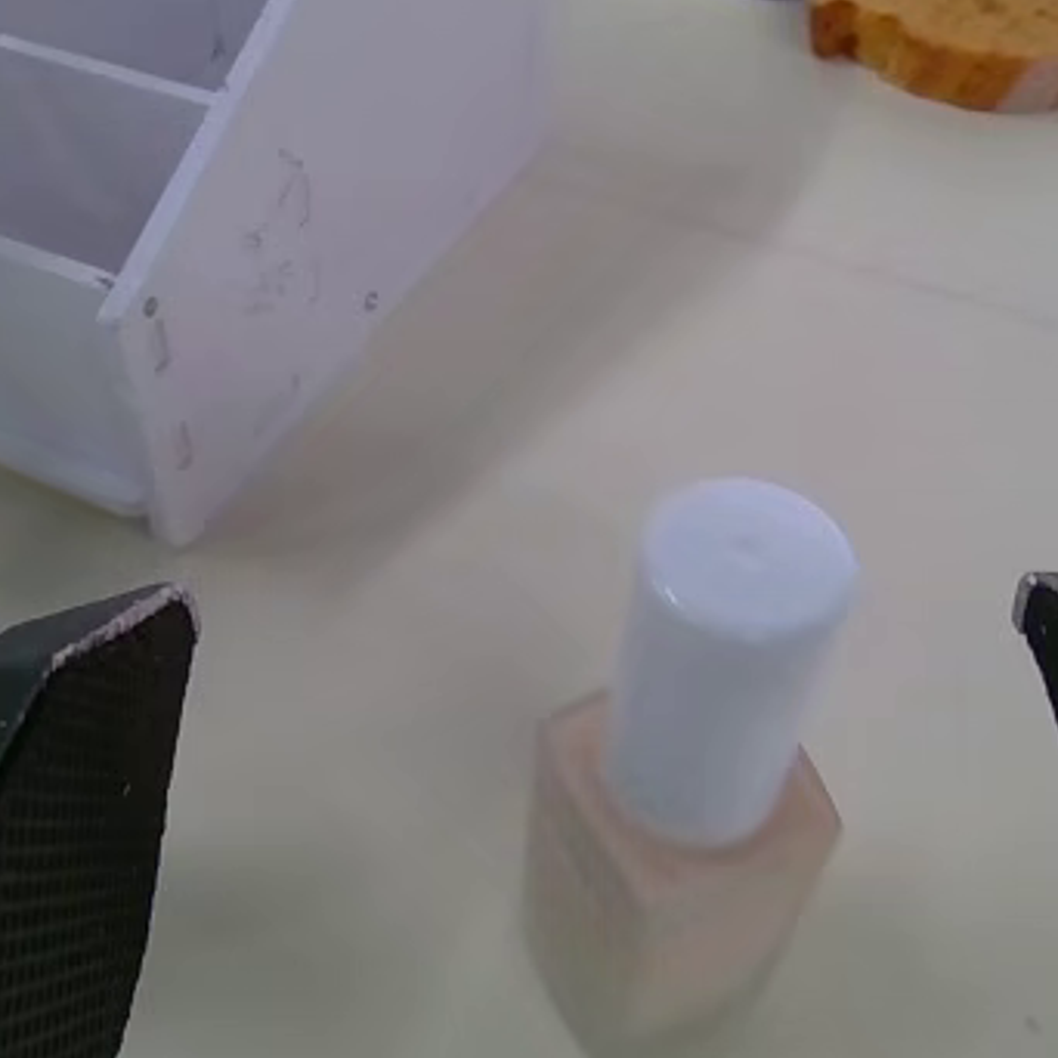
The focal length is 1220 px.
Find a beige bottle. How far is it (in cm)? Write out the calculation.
Pixel: (682, 827)
Endpoints: (540, 759), (823, 787)
Apparent span = √((823 − 540)² + (787 − 759)²) = 284 px
Physical span ≈ 3.8 cm
Depth = focal length × physical span / apparent span = 1220 × 3.8 / 284 = 16.3 cm
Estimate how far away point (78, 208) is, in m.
0.30
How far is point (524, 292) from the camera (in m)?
0.34
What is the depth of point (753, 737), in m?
0.14
